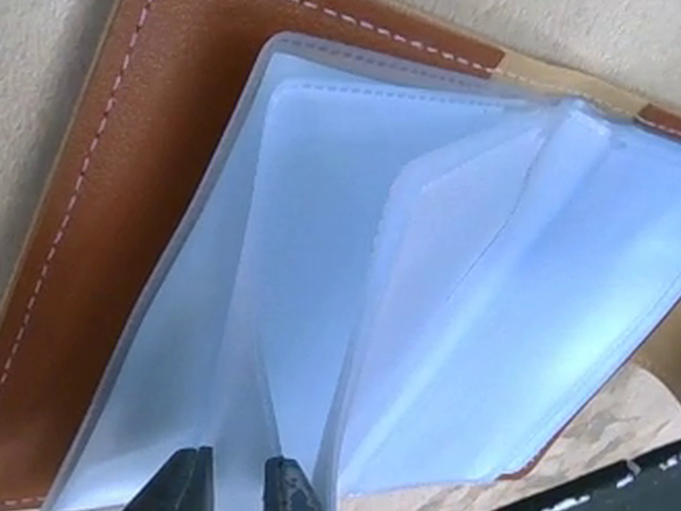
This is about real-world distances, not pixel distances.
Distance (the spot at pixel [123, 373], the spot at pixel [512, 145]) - 70mm
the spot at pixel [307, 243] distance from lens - 130mm
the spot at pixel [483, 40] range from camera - 139mm
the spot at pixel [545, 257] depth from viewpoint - 172mm
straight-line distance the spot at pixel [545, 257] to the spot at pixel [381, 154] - 58mm
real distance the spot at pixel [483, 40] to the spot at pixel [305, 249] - 42mm
